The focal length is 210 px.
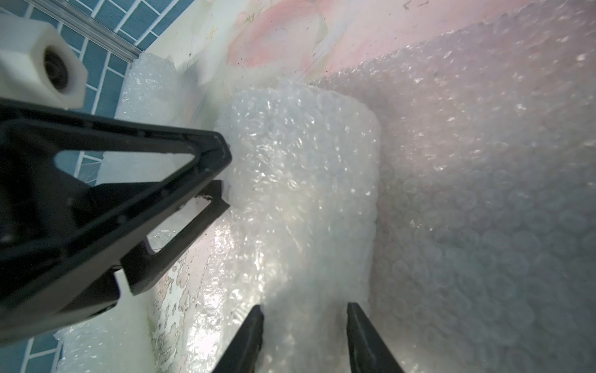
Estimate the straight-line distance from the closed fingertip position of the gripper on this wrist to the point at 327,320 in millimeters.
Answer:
13

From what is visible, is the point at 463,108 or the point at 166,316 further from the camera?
the point at 166,316

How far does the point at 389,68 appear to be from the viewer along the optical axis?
156 millimetres

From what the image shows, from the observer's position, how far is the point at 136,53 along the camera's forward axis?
0.567 meters

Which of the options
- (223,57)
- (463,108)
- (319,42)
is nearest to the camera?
(463,108)

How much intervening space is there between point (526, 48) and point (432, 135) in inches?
2.38

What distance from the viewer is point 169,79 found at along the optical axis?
28.3 centimetres

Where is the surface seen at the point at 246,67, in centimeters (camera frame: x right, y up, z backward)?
(-6.8, 14.8, -26.4)

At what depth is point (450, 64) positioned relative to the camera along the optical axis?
5.27 inches

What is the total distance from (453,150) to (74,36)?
78.3 centimetres

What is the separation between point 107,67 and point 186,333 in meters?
0.650

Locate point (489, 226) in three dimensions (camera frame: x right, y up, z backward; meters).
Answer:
(0.098, -0.016, -0.108)

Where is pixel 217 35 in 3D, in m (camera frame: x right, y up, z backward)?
(-0.129, 0.229, -0.327)

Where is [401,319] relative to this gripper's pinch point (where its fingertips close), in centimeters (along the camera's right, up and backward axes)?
(5.7, -1.7, -2.4)

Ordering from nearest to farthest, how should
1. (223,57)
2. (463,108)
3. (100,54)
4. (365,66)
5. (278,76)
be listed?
(463,108) < (365,66) < (278,76) < (223,57) < (100,54)

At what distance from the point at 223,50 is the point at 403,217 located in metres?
0.327

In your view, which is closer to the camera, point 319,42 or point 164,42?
point 319,42

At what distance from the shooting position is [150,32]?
517 mm

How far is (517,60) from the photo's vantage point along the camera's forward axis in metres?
0.116

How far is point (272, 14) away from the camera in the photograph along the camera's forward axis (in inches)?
10.10

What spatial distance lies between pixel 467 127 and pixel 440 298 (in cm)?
9.1

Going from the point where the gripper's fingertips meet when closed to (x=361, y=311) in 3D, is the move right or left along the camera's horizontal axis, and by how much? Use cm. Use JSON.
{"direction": "right", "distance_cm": 2.5}

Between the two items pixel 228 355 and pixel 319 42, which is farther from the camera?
pixel 319 42

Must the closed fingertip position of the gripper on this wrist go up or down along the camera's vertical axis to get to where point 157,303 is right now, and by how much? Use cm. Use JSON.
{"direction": "down", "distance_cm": 8.2}

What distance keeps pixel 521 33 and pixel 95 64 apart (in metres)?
0.770

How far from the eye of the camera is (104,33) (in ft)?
1.696

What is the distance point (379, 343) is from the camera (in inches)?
2.75
